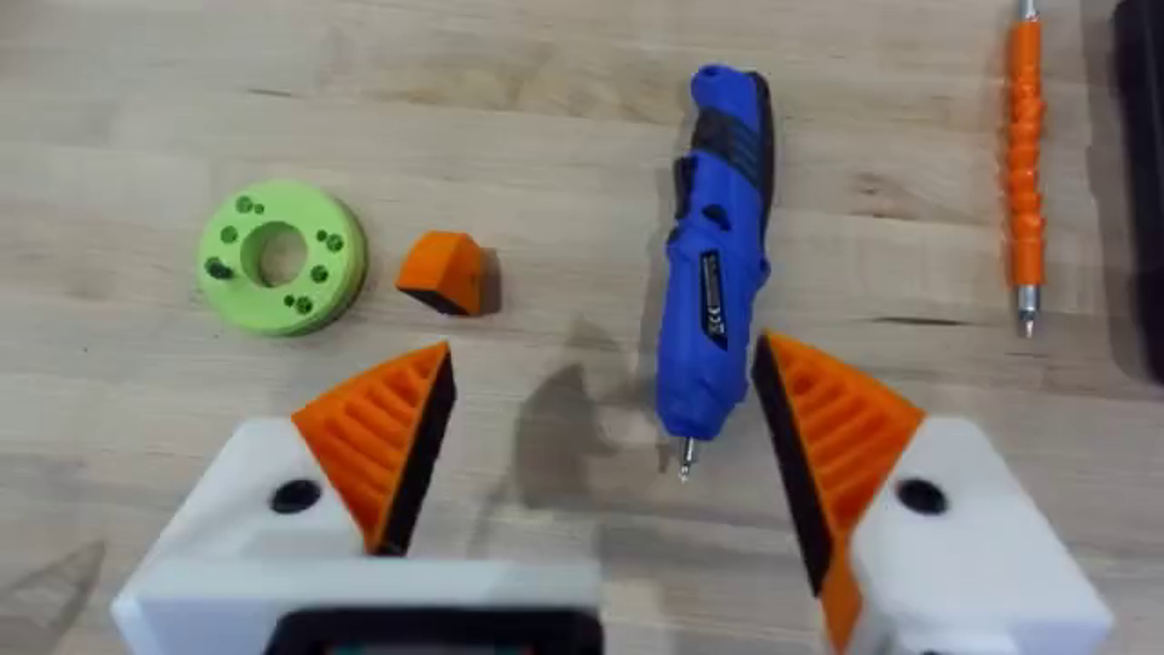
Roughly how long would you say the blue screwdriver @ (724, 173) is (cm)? 20.1 cm
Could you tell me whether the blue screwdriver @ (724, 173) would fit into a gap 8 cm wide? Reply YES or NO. YES
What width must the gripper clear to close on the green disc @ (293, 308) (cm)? 9.1 cm
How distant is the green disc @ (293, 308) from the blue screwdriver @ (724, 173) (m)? 0.247 m
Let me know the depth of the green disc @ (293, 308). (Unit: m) 0.369 m
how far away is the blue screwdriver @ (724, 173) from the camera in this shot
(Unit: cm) 35.5 cm
